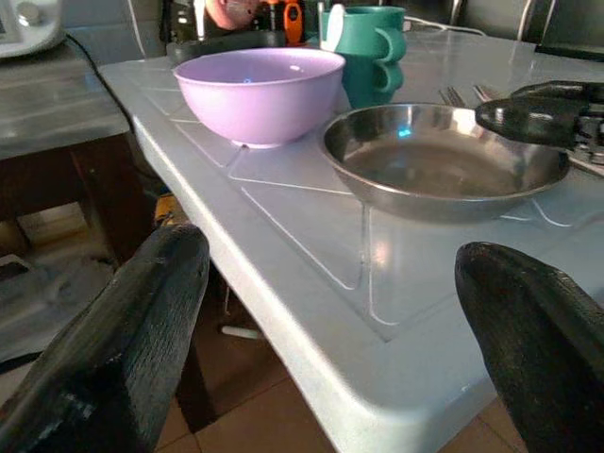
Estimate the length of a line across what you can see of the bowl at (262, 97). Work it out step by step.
Real size ~ 12.1 cm
Opposite edges: (184, 97), (335, 97)
Apparent size = 335 - 184 = 151 px
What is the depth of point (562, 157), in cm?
23.5
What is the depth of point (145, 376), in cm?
6.5
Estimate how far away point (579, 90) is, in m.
0.235
